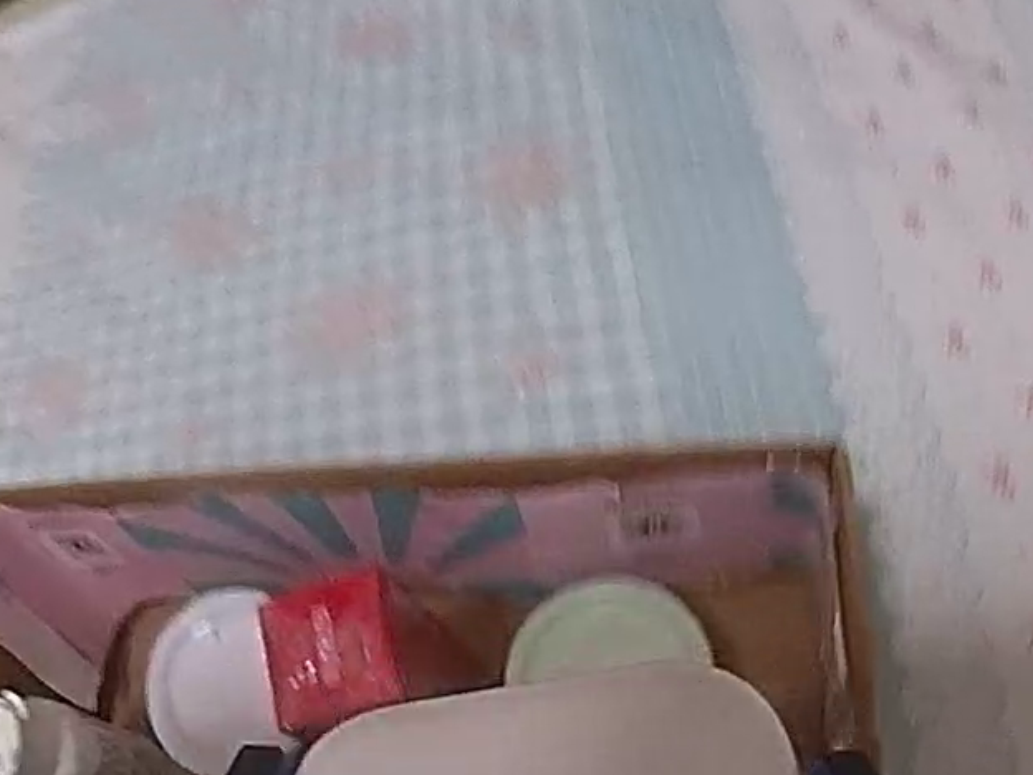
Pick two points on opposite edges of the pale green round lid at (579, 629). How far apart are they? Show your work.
Actual size ≈ 5.5 cm
Opposite edges: (514, 636), (697, 618)
Size in pixels = √((697 - 514)² + (636 - 618)²) = 184 px
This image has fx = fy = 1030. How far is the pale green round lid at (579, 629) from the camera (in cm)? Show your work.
Distance = focal length × actual size / size in pixels = 1030 × 5.5 / 184 = 30.8 cm
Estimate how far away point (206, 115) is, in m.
0.517
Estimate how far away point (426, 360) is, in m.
0.416
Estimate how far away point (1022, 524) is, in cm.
33.5
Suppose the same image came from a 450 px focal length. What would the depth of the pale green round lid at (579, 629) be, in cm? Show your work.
Distance = focal length × actual size / size in pixels = 450 × 5.5 / 184 = 13.5 cm
